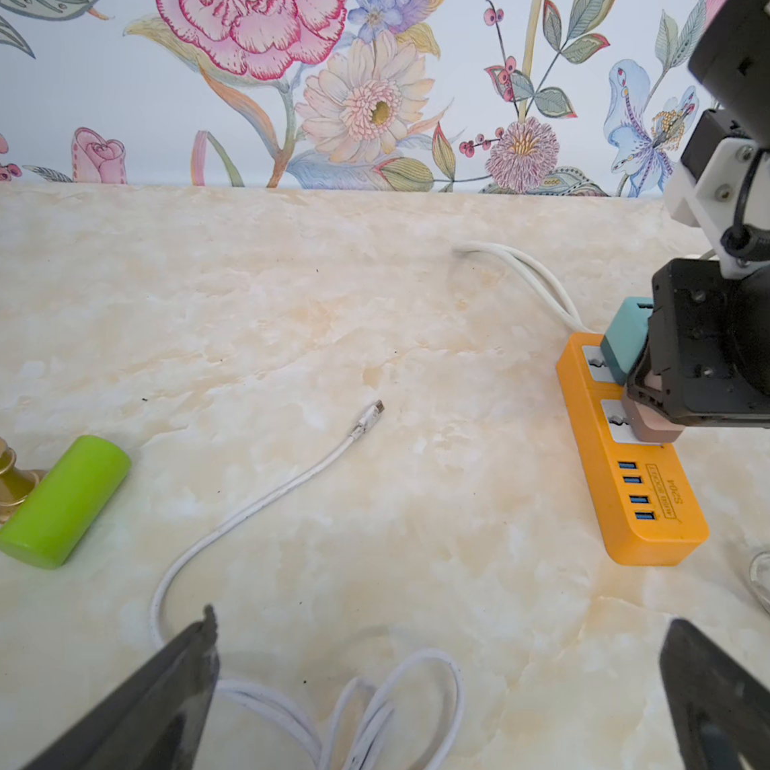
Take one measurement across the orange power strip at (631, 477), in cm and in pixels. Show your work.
Real size ≈ 15.4 cm
Opposite edges: (572, 335), (668, 565)
Apparent size = sqrt((668 - 572)^2 + (565 - 335)^2) = 249 px
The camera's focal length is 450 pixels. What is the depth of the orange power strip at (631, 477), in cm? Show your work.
Distance from the camera = focal length * real size / apparent size = 450 * 15.4 / 249 = 27.8 cm
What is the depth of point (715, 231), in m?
0.198
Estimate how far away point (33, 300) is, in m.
0.328
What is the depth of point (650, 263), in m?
0.490
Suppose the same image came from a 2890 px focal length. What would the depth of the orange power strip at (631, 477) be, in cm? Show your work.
Distance from the camera = focal length * real size / apparent size = 2890 * 15.4 / 249 = 178.7 cm
